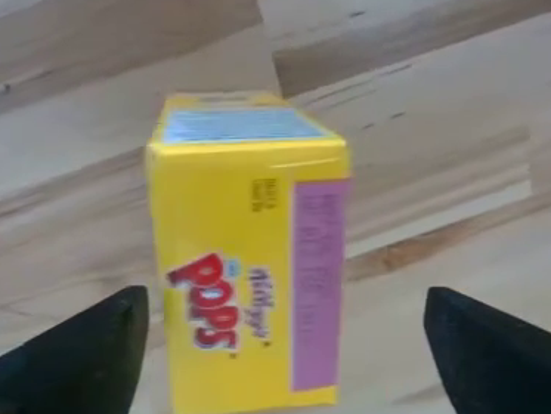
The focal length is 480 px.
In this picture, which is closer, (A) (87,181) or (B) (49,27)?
(B) (49,27)

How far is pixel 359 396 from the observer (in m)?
0.284

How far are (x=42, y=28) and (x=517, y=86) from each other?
21.6 centimetres

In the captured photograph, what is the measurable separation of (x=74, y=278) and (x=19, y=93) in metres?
0.089

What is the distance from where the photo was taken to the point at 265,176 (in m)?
0.099

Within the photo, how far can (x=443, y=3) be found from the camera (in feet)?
0.716

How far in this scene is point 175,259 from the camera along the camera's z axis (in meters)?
0.103

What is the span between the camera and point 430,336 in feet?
0.348

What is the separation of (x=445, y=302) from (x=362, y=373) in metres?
0.196

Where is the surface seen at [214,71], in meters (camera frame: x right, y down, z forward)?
(-0.027, -0.059, 0.209)

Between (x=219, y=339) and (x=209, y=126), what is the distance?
51 mm

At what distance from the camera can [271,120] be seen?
0.124 metres

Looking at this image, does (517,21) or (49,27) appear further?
(517,21)

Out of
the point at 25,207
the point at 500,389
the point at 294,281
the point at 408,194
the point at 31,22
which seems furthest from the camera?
the point at 408,194

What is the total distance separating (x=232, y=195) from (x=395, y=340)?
0.678 ft

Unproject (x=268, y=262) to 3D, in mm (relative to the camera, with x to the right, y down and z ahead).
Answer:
(-2, 13, 108)

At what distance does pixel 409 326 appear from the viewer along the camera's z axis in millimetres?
273

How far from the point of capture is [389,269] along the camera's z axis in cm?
25.9

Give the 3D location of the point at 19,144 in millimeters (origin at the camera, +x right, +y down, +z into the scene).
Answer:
(-112, -27, 204)

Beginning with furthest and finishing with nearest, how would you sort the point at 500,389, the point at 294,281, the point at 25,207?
the point at 25,207
the point at 294,281
the point at 500,389

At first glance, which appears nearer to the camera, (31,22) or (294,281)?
(294,281)

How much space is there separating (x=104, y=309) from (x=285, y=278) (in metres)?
0.042

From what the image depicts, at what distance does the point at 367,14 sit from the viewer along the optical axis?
213mm
